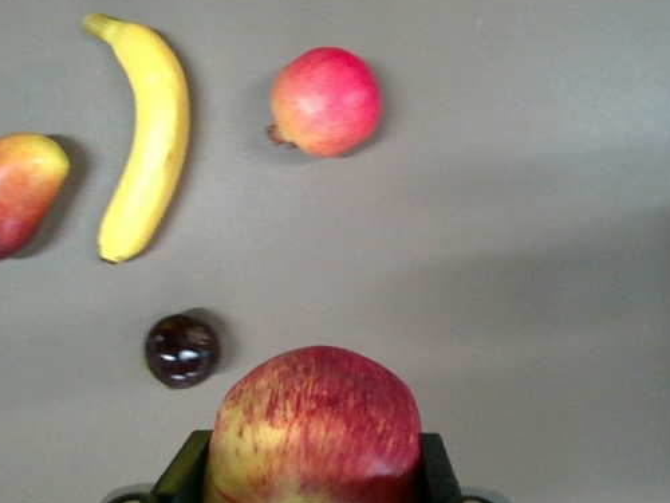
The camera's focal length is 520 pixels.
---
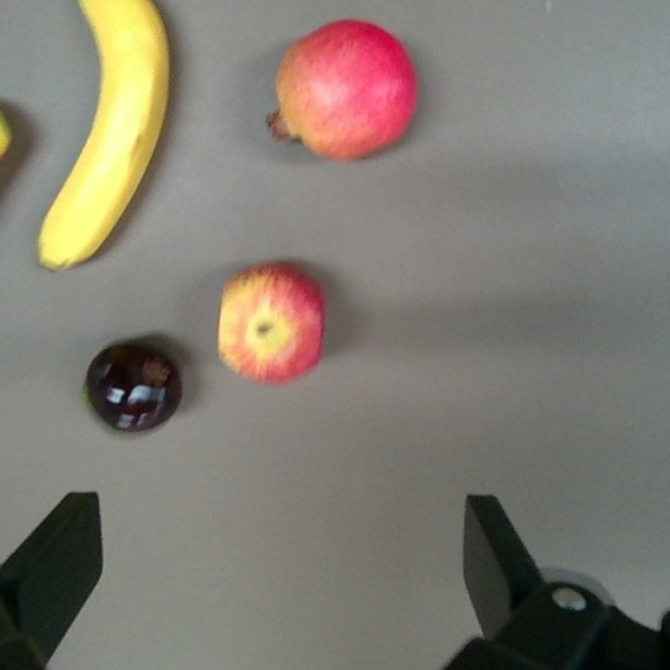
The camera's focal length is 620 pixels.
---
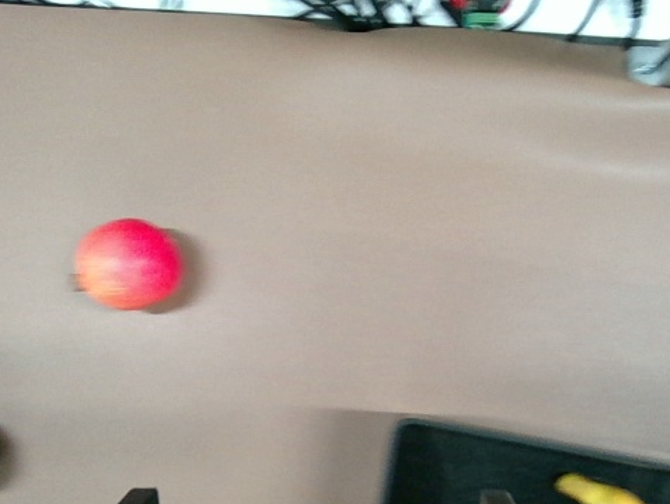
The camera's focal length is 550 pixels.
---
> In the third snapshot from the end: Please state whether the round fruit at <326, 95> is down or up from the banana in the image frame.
Up
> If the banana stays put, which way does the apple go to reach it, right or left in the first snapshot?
Left
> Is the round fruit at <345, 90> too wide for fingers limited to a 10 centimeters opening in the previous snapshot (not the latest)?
No
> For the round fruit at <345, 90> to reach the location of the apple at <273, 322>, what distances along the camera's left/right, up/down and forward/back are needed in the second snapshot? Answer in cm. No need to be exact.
Left by 4 centimeters, down by 12 centimeters, forward by 3 centimeters
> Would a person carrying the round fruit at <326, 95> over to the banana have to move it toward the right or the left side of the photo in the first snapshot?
Left
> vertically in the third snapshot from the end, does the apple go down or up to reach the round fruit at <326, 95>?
Up
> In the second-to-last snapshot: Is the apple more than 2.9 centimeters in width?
Yes
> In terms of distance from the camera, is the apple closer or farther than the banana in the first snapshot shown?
Closer
